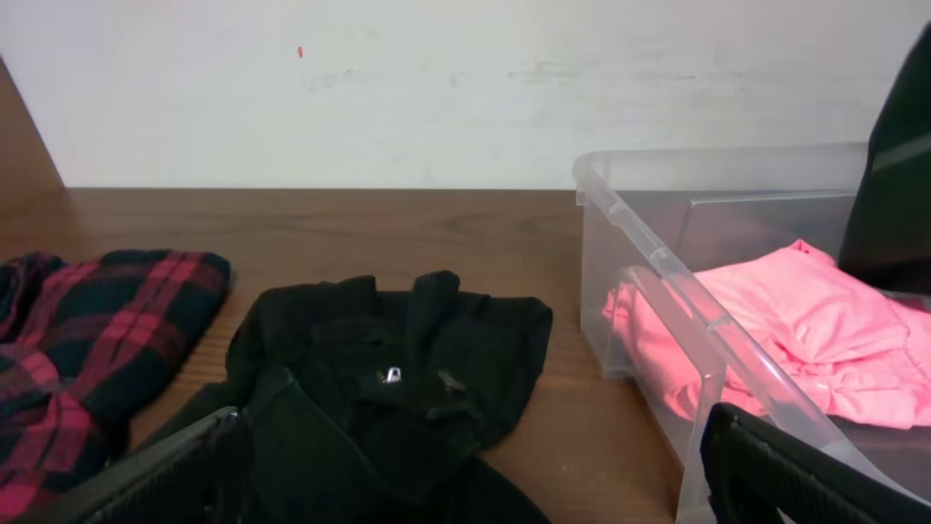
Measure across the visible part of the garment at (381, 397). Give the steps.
Actual span ~ 18.4 cm
Endpoints: (197, 395), (527, 399)
Apparent span = sqrt((527 - 197)**2 + (399 - 395)**2) = 330 px
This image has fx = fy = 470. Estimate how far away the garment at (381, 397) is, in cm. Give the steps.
Distance from the camera = focal length * actual span / apparent span = 470 * 18.4 / 330 = 26.2 cm
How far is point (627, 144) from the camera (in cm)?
57.6
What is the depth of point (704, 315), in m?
0.182
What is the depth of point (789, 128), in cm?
56.4
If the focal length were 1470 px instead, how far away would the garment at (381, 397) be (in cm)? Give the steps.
Distance from the camera = focal length * actual span / apparent span = 1470 * 18.4 / 330 = 82.0 cm
